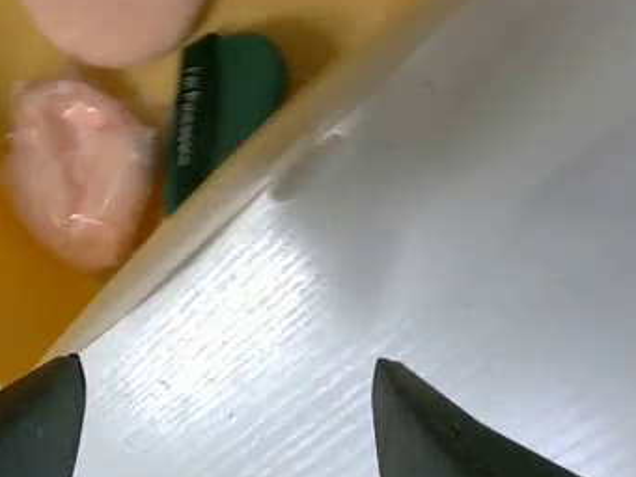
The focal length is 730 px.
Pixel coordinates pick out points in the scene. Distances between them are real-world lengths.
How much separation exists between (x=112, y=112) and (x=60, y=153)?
0.066 feet

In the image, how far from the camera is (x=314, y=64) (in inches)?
7.82

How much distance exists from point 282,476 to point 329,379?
38 mm

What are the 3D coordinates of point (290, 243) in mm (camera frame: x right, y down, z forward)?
(-8, 2, 213)

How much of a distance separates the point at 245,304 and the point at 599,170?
0.340 feet

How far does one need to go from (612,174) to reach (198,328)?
0.407 ft

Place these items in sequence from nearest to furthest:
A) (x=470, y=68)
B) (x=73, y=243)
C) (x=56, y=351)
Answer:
1. (x=56, y=351)
2. (x=470, y=68)
3. (x=73, y=243)

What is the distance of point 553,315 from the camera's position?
198 mm

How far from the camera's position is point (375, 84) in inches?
7.80

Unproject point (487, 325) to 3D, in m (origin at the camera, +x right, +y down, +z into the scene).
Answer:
(0.046, 0.024, 0.203)

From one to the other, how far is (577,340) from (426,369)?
0.041 meters

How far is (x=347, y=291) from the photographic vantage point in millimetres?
211

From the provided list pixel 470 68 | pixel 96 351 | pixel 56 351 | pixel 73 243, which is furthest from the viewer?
pixel 96 351

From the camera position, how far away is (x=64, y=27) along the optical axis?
8.00 inches

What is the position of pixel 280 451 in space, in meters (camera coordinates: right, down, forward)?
(-0.012, 0.067, 0.227)

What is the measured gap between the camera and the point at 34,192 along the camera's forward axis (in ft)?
0.693

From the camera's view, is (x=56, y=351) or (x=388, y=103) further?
(x=388, y=103)

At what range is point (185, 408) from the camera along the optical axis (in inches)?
9.17

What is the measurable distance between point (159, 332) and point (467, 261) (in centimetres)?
9.8

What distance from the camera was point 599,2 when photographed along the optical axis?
18.2 centimetres

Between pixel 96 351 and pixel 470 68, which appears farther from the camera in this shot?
pixel 96 351

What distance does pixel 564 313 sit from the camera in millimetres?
198

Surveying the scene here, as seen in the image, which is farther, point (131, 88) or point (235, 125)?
point (131, 88)
